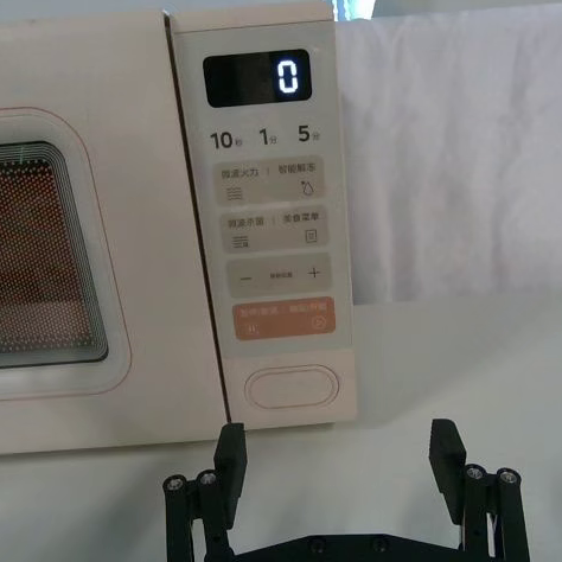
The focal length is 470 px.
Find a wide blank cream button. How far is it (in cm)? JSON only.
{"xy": [294, 388], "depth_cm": 28.5}
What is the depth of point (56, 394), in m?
0.282
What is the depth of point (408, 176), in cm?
55.5
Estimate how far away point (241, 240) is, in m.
0.254
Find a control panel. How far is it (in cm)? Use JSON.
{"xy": [275, 184], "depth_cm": 24.5}
